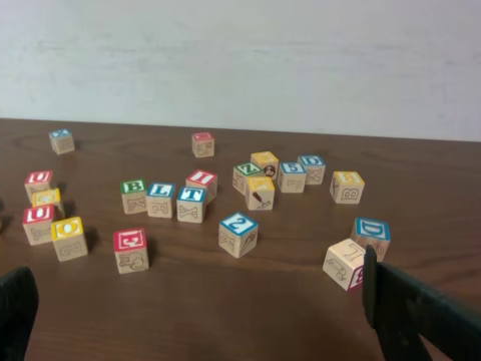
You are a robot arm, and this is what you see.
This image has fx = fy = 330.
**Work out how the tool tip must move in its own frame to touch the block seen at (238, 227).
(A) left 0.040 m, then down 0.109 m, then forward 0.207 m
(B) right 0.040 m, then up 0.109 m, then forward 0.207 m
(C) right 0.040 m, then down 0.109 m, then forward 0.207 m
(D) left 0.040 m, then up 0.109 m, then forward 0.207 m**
(C) right 0.040 m, then down 0.109 m, then forward 0.207 m

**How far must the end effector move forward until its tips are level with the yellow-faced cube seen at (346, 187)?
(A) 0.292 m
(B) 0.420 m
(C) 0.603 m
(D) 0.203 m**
(A) 0.292 m

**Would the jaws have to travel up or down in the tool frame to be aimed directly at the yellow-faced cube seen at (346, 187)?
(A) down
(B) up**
(A) down

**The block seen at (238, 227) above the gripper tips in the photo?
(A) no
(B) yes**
(B) yes

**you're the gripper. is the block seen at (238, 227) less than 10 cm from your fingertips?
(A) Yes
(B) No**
(B) No

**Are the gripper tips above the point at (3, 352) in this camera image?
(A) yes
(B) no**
(A) yes

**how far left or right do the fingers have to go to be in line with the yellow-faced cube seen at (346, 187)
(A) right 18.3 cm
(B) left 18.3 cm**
(A) right 18.3 cm

